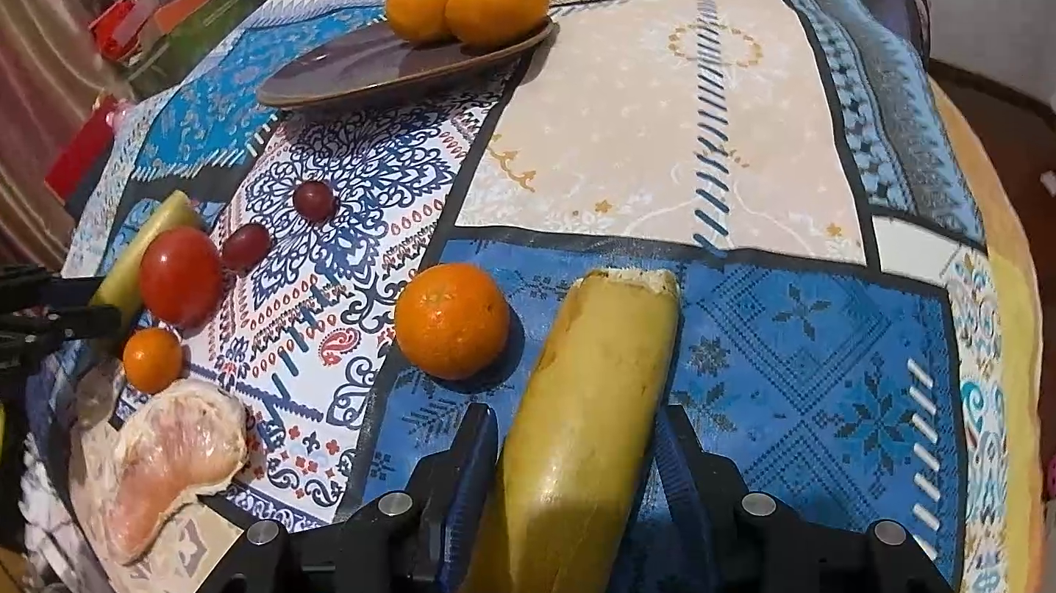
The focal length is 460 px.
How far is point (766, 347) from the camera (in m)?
0.138
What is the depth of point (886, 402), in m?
0.122
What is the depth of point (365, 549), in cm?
6.3
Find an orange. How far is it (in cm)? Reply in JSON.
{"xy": [451, 319], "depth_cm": 13.0}
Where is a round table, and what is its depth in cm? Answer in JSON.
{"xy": [733, 131], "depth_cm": 18.3}
